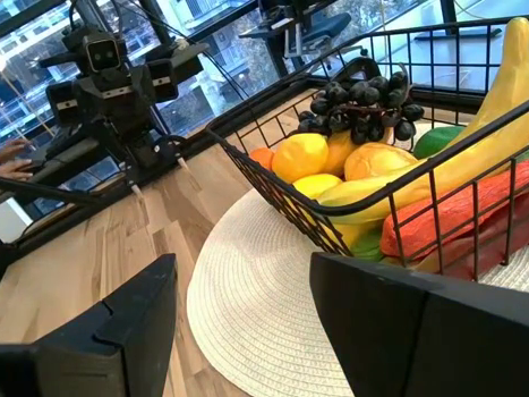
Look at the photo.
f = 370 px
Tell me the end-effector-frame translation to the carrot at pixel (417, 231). Move 5.0 inches right, 1.8 inches down and 5.0 inches forward.
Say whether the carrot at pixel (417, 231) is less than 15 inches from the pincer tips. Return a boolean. True
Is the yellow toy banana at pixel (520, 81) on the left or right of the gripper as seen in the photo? From what I can see, right.
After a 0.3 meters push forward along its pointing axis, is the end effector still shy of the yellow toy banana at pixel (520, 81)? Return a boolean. False
